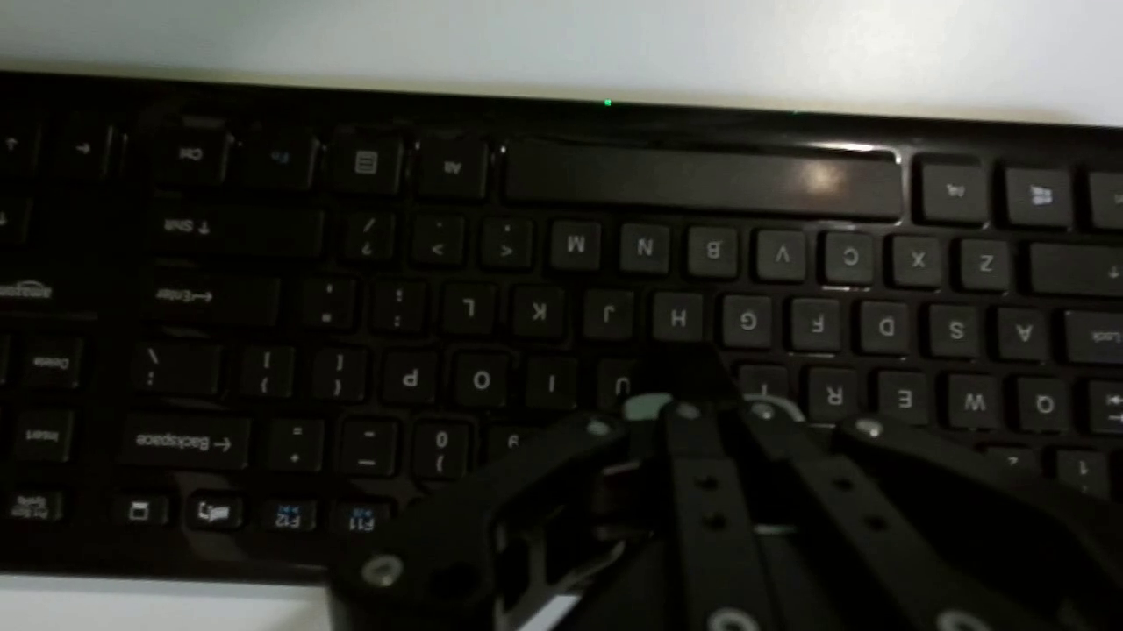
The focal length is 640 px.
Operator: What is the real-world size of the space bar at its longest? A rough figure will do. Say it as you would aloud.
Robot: eleven centimetres
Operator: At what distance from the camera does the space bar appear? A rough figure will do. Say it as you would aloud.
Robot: eighteen centimetres
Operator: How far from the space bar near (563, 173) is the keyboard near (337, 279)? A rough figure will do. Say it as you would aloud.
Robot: seven centimetres
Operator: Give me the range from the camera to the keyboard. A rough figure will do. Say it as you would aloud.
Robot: seventeen centimetres
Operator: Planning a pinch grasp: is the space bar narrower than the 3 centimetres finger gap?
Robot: yep
